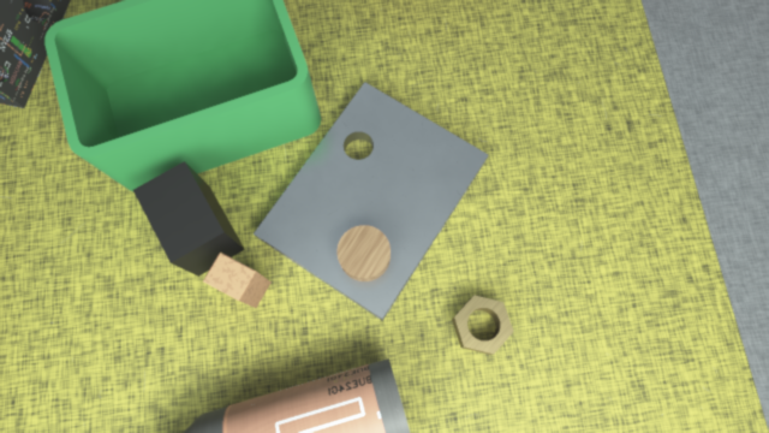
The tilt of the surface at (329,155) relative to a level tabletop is 0 degrees.
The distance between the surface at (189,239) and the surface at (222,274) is 3.4 cm.
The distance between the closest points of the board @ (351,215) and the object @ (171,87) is 1.4 cm.
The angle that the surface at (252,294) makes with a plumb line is 0 degrees.
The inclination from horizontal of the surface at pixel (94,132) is 90 degrees.
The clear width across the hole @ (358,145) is 2.5 cm.
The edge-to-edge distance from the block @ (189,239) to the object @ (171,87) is 1.5 cm.
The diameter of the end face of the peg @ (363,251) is 4.0 cm.
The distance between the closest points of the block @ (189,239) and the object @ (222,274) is 0.9 cm.
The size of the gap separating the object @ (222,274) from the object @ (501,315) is 14.4 cm.
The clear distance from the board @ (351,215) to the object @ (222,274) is 2.3 cm.
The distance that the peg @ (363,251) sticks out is 1.8 cm.
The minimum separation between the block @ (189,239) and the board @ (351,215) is 1.3 cm.
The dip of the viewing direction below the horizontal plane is 75 degrees.
